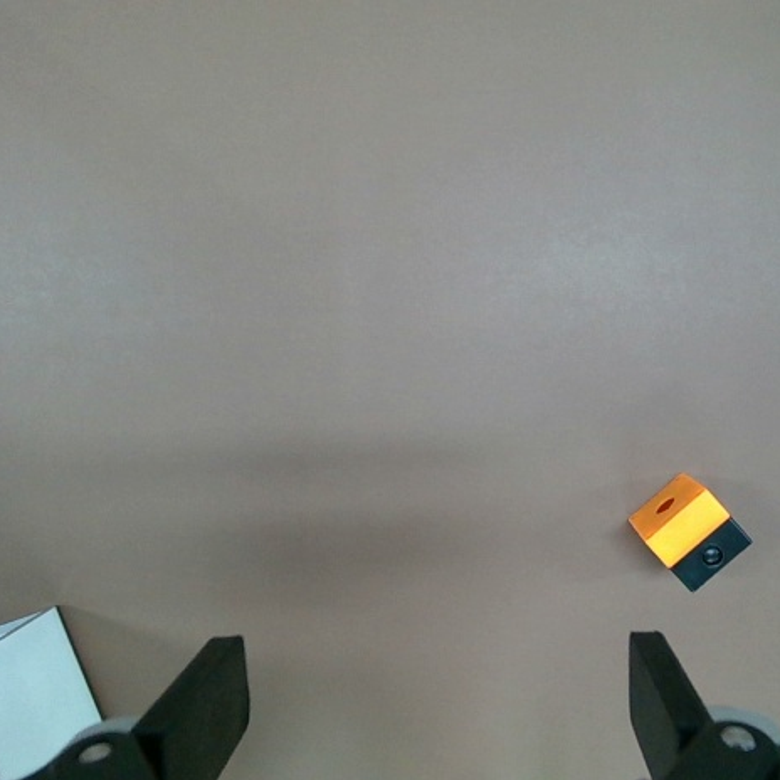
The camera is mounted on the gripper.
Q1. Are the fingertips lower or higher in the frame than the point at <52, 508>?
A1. lower

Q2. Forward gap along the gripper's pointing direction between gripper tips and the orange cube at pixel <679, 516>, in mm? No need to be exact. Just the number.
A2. 394

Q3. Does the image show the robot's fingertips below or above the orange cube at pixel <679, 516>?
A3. below

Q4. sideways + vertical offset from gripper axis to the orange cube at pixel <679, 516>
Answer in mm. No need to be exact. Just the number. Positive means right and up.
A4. (188, -83)

